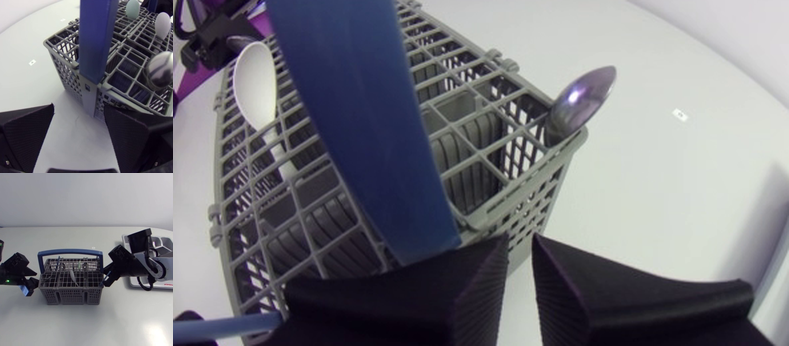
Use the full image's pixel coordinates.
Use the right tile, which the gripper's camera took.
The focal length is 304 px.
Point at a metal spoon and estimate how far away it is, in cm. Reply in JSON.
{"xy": [585, 96], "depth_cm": 13.0}
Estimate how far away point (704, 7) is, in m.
0.436
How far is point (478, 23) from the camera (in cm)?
41.0
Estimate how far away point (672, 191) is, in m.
0.251
